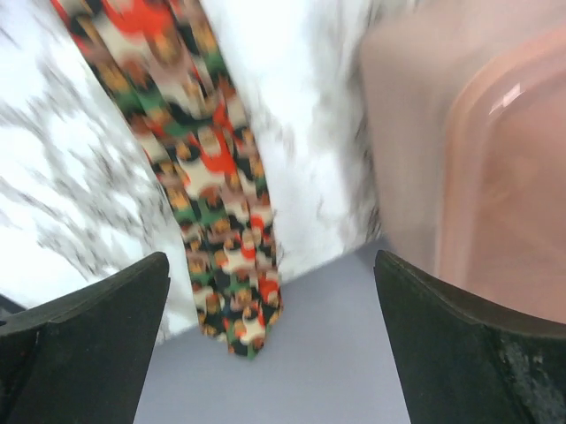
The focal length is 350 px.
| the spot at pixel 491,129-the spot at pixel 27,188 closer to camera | The spot at pixel 491,129 |
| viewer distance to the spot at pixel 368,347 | 29 centimeters |
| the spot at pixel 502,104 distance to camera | 11 centimeters |
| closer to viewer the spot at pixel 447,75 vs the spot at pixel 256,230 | The spot at pixel 447,75 |
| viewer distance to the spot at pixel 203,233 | 25 centimeters |
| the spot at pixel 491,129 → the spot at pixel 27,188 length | 24 centimeters |
